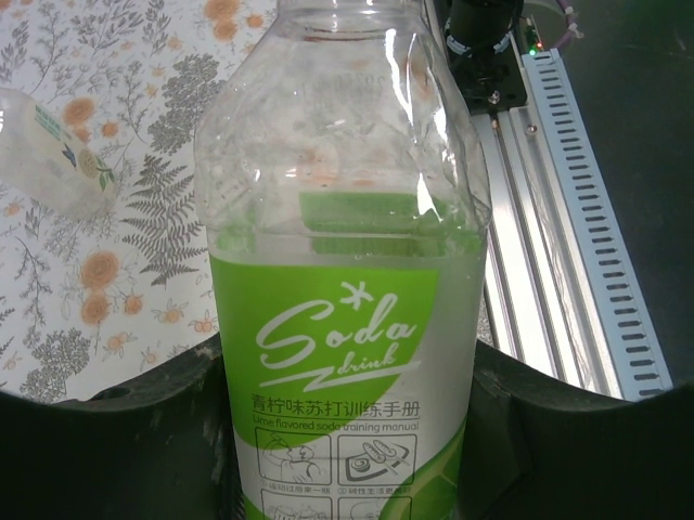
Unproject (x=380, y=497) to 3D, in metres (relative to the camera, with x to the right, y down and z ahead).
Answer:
(0.007, 0.045, 0.081)

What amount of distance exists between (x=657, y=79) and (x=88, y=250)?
618 millimetres

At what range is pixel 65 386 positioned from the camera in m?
0.389

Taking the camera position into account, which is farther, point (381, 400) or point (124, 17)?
point (124, 17)

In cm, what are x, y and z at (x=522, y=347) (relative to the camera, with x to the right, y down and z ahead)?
(15.3, 7.4, 36.0)

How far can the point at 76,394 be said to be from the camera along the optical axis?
385mm

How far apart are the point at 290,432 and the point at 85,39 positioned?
656mm

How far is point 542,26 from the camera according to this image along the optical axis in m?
0.480

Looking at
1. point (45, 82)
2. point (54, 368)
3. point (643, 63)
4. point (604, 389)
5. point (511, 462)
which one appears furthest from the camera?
point (45, 82)

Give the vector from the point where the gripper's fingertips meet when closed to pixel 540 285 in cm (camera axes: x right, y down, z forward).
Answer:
(17.5, 0.3, 22.8)

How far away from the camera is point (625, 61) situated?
450mm

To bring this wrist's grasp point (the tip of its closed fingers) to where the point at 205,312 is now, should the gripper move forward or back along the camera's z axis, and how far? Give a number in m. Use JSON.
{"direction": "forward", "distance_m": 0.251}

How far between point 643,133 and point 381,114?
465mm

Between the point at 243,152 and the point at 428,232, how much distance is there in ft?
0.112

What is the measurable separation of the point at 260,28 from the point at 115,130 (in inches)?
8.44

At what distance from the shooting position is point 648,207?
39.1 cm

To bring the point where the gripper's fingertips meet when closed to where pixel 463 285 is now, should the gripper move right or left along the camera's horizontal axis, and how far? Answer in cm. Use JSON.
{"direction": "right", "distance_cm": 1.9}

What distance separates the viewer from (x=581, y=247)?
385 millimetres

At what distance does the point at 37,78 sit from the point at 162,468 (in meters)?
0.643

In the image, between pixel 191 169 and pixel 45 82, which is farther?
pixel 45 82

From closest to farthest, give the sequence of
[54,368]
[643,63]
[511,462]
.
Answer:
[511,462]
[54,368]
[643,63]

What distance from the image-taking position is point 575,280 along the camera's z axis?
14.76 inches

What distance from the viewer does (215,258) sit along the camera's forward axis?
75mm

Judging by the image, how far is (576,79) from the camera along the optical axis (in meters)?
0.448

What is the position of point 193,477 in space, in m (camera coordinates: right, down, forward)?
(-0.028, 0.041, 0.079)

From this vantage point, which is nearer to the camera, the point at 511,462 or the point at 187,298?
the point at 511,462

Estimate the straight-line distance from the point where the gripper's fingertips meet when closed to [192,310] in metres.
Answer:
0.292
